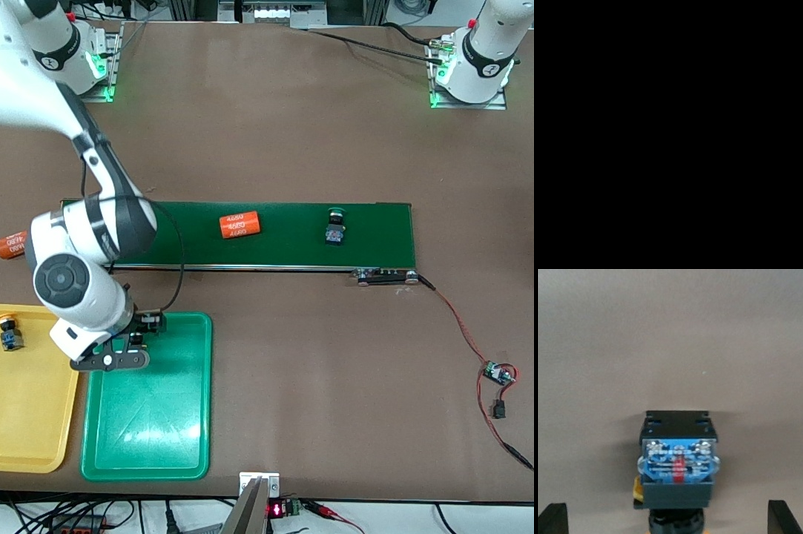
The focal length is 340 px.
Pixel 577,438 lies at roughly 17.4 cm from the camera.
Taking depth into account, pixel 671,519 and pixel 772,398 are 7.7 cm apart.
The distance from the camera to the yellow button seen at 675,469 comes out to 15.1 cm.
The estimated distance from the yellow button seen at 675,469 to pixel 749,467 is 5.2 cm.
